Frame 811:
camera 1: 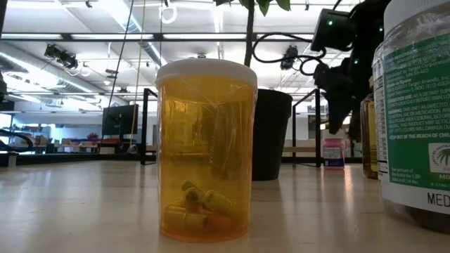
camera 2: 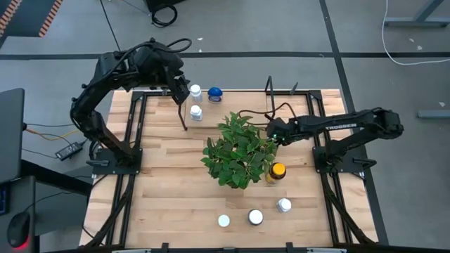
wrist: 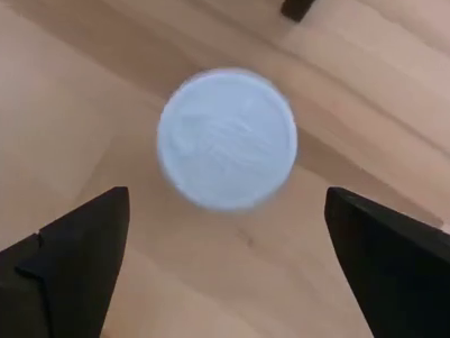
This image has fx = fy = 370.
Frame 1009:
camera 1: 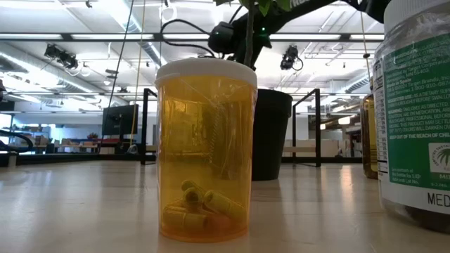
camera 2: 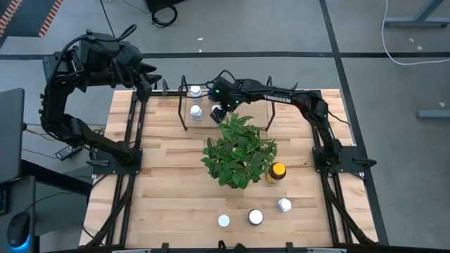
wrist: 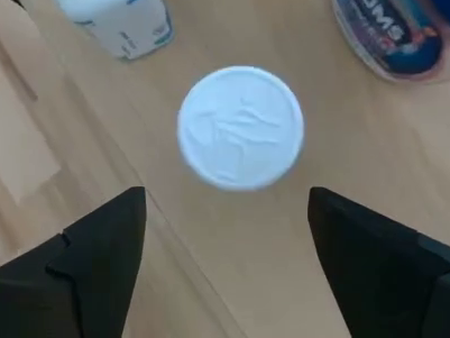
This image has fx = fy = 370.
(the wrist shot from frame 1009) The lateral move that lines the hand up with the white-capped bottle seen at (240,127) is 0.002 m to the right.
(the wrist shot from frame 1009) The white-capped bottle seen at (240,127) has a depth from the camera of 0.110 m.
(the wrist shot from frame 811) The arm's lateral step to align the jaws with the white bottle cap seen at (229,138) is 0.002 m to the left.
